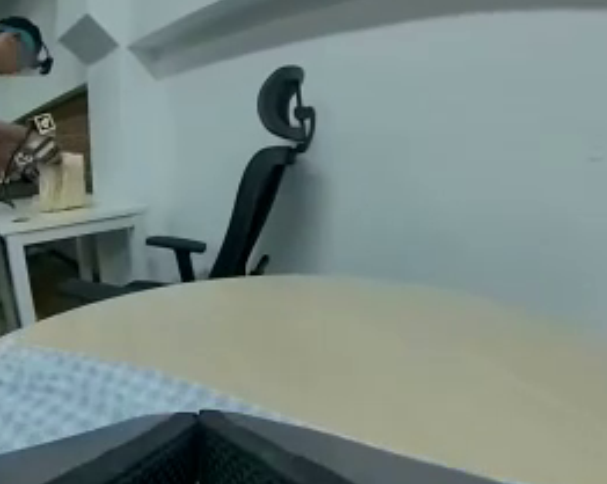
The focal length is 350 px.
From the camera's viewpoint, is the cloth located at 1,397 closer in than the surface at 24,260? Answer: yes
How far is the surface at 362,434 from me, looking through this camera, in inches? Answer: 11.8
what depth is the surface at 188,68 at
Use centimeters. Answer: 132.2
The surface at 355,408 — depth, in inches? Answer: 13.1
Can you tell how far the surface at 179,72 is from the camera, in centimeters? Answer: 135.4
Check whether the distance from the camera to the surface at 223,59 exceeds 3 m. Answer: no
